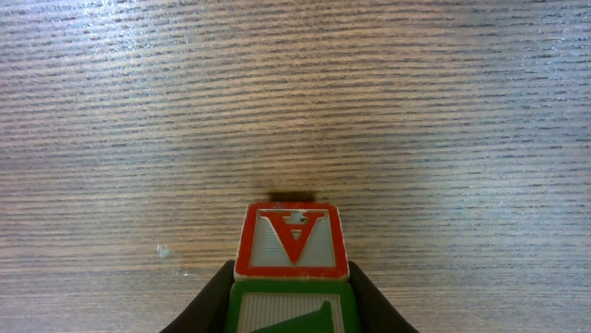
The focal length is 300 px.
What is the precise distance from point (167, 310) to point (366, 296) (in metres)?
0.117

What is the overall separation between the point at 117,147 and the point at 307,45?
72 mm

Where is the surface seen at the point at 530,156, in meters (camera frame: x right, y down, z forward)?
(0.079, -0.003, 0.099)

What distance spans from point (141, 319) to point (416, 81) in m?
0.165

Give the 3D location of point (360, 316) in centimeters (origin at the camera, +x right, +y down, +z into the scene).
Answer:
(1.6, 3.5, 6.9)

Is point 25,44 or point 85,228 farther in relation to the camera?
point 85,228

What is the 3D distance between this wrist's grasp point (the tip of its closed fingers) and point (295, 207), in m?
0.022

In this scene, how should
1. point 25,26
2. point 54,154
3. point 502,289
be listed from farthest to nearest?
point 502,289
point 54,154
point 25,26

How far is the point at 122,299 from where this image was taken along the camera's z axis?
143 millimetres

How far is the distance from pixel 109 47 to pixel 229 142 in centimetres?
4.4

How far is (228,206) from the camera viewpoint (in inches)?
4.45

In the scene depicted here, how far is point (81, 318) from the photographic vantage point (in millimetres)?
151

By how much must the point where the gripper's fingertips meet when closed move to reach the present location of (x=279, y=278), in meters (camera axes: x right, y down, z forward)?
(-0.003, -0.007, -0.021)

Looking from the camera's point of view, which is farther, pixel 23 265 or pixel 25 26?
pixel 23 265

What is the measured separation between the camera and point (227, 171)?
0.347 feet

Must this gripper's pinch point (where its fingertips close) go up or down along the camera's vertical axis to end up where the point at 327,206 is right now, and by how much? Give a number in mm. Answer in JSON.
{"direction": "up", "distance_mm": 22}

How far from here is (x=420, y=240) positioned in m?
0.118

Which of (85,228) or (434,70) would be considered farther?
(85,228)

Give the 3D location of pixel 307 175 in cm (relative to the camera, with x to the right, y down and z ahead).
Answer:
(0.5, 0.3, 10.5)

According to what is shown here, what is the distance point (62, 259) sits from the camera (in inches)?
5.13

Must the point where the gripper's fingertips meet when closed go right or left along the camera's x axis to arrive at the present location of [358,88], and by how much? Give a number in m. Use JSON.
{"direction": "right", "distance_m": 0.020}

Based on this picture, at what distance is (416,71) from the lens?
8.6 centimetres

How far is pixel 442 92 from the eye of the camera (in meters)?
0.089

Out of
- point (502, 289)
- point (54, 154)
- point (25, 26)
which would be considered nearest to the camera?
point (25, 26)

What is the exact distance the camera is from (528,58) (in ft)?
0.275

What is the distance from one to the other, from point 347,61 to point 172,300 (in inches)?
5.18

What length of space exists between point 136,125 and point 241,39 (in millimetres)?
45
